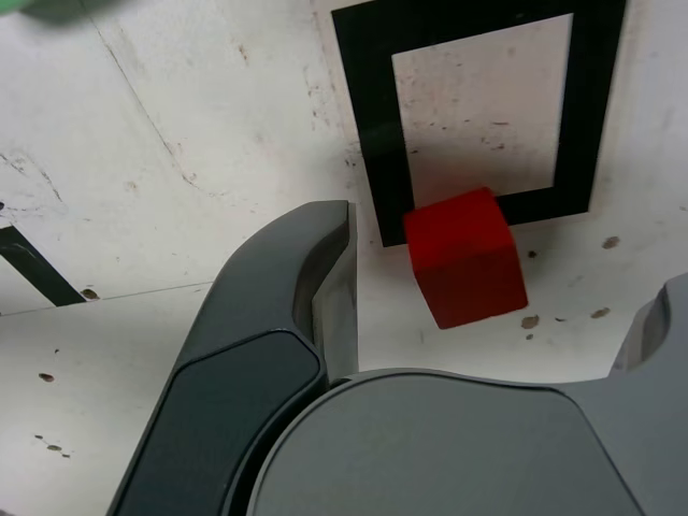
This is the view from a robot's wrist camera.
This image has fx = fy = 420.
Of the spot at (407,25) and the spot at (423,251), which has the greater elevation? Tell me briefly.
It's the spot at (423,251).
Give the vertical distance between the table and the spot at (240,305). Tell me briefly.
Its height is 10.4 cm.
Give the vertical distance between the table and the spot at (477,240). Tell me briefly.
Its height is 3.3 cm.
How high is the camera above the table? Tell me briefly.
It's 15.9 cm up.
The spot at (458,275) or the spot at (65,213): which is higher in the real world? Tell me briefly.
It's the spot at (458,275).
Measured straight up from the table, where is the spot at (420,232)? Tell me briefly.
It's 1.8 cm up.
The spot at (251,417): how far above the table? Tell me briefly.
Its height is 12.8 cm.
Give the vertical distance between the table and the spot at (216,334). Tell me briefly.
Its height is 11.1 cm.
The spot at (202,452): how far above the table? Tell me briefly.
It's 13.3 cm up.
